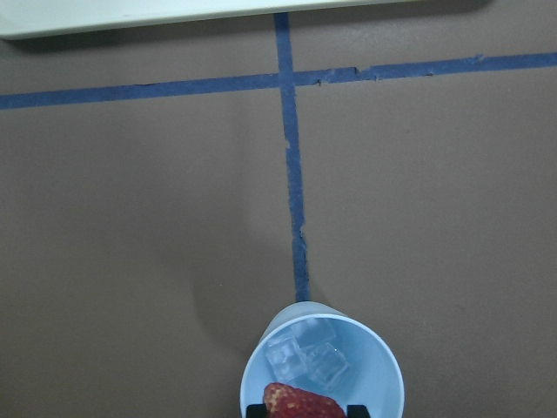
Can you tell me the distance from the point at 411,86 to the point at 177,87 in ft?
0.524

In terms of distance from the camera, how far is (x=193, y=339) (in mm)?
272

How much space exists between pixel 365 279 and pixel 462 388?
9.9cm

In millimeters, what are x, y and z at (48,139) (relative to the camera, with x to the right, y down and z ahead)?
(-156, -49, 274)

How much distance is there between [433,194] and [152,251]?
7.65 inches

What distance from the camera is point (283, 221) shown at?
27.4 cm

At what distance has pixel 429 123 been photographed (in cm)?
27.7

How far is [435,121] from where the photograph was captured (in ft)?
0.908

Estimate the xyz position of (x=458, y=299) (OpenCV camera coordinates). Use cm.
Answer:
(12.1, 5.9, 27.4)

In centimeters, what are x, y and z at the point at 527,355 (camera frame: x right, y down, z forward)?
(16.9, 9.8, 27.3)

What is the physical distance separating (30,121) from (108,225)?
0.088 m

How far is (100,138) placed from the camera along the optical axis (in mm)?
274

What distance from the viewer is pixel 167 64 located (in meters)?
0.276

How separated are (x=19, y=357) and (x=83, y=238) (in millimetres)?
90

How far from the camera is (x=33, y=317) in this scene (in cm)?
27.1

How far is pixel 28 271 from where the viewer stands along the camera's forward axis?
27.2cm

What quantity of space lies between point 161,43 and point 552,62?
0.270m

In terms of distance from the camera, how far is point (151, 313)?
0.272 meters
